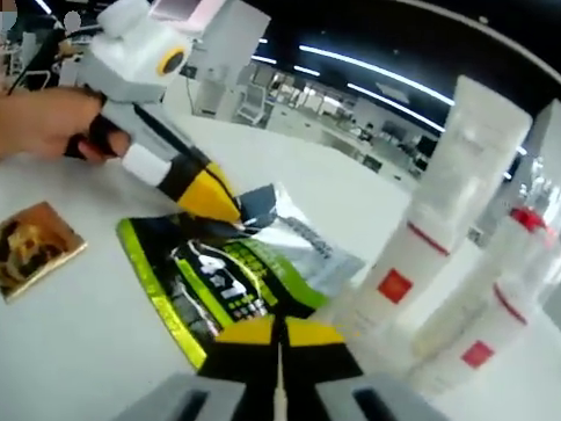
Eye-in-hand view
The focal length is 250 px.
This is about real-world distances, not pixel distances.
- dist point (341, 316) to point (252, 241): 0.09 meters
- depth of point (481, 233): 1.92 meters
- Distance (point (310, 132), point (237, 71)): 2.71 meters
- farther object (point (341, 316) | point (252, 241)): Point (252, 241)
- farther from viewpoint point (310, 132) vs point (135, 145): Point (310, 132)
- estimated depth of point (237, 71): 4.23 meters
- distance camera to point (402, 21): 2.27 meters
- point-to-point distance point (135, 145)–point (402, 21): 3.77 meters
